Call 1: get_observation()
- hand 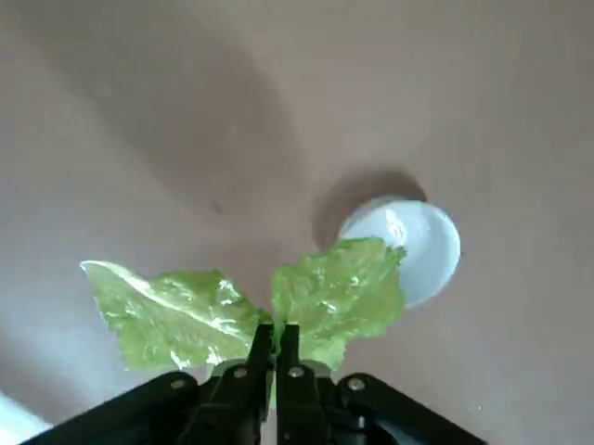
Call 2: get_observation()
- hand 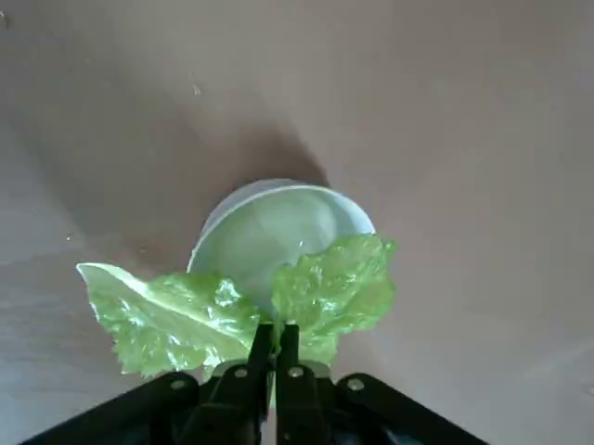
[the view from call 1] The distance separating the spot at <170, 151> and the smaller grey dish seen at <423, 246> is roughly 25 cm.
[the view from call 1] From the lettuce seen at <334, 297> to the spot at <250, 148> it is 20 cm.
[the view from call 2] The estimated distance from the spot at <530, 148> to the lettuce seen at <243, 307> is 27 cm.
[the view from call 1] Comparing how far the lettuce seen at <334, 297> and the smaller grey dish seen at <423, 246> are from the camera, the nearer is the lettuce.
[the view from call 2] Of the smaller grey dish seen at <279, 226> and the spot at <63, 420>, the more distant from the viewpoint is the spot at <63, 420>.
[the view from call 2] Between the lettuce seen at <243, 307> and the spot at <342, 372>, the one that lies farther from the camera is the spot at <342, 372>.
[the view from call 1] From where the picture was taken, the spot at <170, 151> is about 32 cm away.
